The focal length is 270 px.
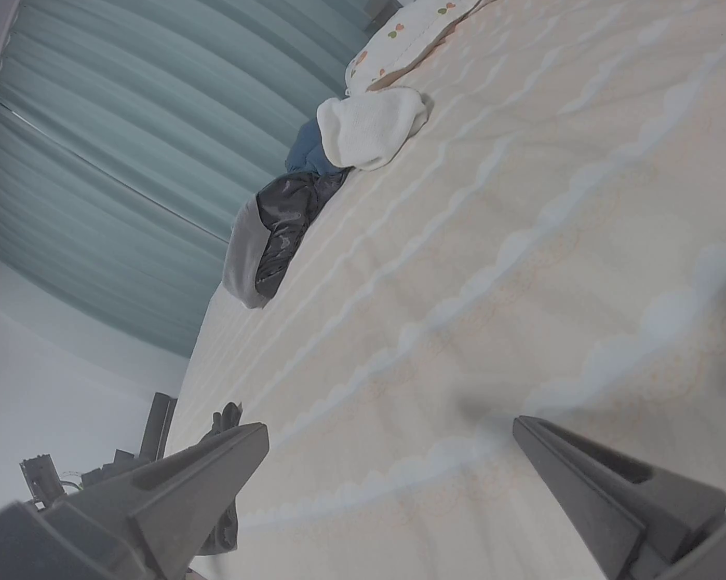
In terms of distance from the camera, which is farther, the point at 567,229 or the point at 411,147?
the point at 411,147

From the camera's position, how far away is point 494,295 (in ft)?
0.446

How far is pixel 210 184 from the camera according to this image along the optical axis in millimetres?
1513

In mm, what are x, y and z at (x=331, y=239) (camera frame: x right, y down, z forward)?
(-45, -70, 372)

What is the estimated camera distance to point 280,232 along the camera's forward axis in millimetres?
484

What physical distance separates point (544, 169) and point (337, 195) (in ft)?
1.183

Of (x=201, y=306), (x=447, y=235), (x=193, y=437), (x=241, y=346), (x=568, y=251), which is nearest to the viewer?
(x=568, y=251)

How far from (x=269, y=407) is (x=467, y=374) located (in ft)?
0.842

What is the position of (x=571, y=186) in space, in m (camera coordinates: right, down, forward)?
(0.113, -0.057, 0.117)

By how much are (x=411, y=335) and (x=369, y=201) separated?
208 mm

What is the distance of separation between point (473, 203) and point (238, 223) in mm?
413

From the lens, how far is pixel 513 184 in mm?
152

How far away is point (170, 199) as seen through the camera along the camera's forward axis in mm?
1523

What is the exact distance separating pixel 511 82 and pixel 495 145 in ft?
0.332

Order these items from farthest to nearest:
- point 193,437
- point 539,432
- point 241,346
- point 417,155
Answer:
point 193,437
point 241,346
point 417,155
point 539,432

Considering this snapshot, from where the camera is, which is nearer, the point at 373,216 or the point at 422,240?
the point at 422,240

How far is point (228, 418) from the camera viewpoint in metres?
0.369

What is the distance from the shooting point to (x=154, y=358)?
7.620ft

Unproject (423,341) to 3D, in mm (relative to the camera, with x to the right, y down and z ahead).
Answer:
(37, 32, 163)

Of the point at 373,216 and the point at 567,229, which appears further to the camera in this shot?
the point at 373,216

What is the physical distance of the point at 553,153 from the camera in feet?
0.439

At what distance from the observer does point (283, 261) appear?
1.577 ft
